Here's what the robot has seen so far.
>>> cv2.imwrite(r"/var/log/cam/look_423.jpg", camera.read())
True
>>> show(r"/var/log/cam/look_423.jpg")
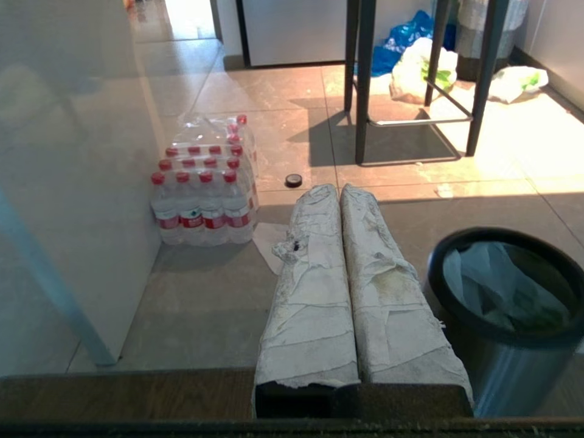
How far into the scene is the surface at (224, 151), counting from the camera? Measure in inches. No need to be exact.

Somewhere near 43 inches.

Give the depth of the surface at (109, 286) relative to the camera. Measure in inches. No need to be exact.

Maybe 33 inches.

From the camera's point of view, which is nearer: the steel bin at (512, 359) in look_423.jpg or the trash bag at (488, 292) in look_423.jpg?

It looks like the steel bin is nearer.

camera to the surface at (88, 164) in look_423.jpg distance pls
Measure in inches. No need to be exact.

Around 30 inches.

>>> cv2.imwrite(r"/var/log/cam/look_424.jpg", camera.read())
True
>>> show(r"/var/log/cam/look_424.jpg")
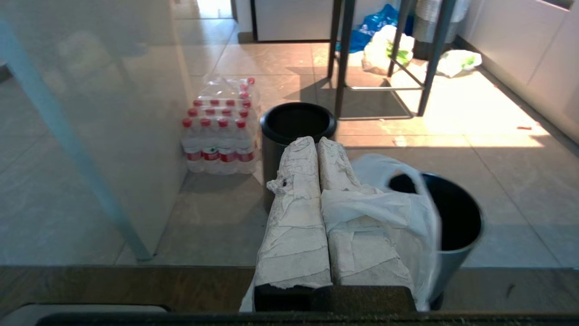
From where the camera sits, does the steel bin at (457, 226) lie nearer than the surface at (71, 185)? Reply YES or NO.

YES

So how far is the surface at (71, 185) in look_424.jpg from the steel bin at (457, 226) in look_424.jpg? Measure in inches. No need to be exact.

Straight line: 48 inches.

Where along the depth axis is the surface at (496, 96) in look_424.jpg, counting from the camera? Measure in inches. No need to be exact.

I'd say 60 inches.

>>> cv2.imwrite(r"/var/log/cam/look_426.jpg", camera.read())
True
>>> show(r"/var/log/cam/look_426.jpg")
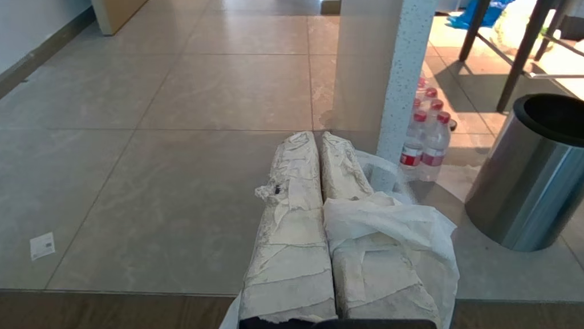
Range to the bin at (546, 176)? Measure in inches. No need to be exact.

Roughly 31 inches from the viewpoint.

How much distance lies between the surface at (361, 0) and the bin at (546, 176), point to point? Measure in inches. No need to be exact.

approx 21 inches

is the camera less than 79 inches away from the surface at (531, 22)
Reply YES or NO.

YES

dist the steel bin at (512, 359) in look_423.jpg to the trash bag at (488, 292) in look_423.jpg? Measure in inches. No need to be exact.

Approximately 7 inches.

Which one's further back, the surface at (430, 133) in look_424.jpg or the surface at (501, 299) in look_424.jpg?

That's the surface at (430, 133) in look_424.jpg.

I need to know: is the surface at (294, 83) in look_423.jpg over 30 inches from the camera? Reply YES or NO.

YES

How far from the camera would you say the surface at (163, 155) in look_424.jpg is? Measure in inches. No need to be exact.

The camera is 35 inches from the surface at (163, 155) in look_424.jpg.

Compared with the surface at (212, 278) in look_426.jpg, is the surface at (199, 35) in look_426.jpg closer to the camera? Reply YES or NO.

NO

